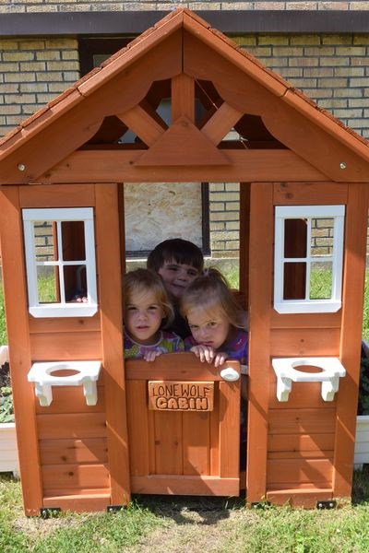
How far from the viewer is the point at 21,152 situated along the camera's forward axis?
2352 mm

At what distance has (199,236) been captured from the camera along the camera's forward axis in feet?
22.7

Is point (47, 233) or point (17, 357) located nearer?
point (17, 357)

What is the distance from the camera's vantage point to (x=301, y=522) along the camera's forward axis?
2701mm

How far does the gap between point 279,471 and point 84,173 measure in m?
1.81

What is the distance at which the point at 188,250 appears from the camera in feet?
11.9

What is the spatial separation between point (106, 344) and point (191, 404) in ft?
1.71

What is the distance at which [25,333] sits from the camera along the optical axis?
2.57 meters

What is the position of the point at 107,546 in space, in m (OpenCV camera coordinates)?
(-0.37, 1.29, 2.55)

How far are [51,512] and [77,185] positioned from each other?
1.69 m

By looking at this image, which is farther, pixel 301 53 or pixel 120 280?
pixel 301 53

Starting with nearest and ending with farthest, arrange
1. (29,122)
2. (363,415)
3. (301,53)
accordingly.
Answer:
(29,122) < (363,415) < (301,53)

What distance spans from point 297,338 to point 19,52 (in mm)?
5063

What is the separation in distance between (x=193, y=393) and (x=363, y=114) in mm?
4974

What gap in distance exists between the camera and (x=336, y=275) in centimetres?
257

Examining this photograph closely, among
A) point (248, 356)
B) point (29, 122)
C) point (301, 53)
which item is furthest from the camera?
point (301, 53)

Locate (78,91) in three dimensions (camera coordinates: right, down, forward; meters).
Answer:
(-0.44, -0.77, 2.23)

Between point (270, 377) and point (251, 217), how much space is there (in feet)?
2.64

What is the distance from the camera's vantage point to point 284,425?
8.99ft

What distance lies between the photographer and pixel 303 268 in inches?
141

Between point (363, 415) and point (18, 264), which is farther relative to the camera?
point (363, 415)

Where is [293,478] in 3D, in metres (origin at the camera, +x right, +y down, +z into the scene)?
(0.58, 1.07, 2.81)

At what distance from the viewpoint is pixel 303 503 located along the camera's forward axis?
2.82 metres
